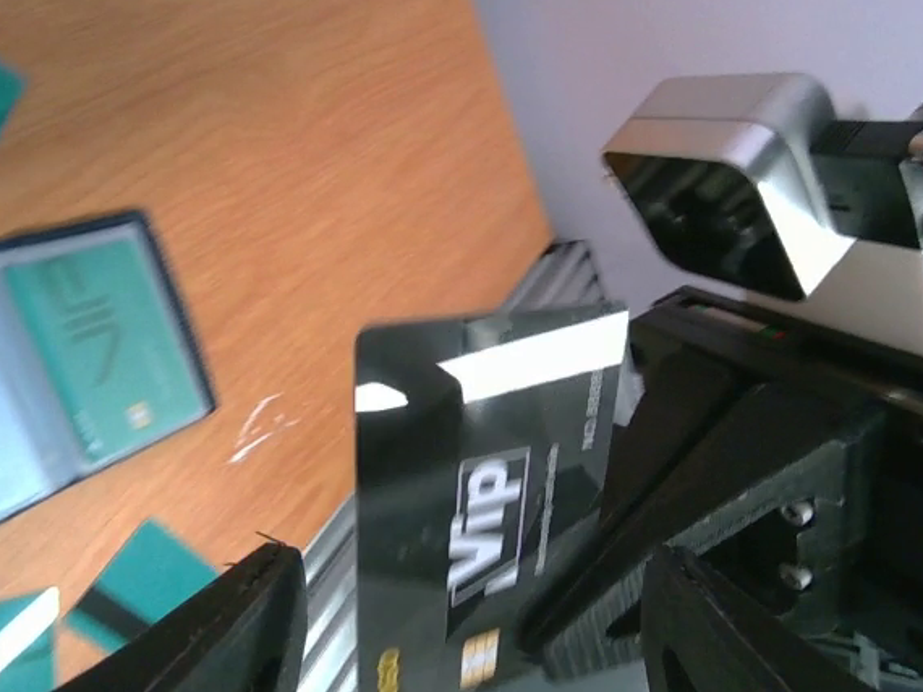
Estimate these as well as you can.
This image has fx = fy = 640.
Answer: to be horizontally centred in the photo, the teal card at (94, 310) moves right.
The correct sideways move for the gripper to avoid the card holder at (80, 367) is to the right.
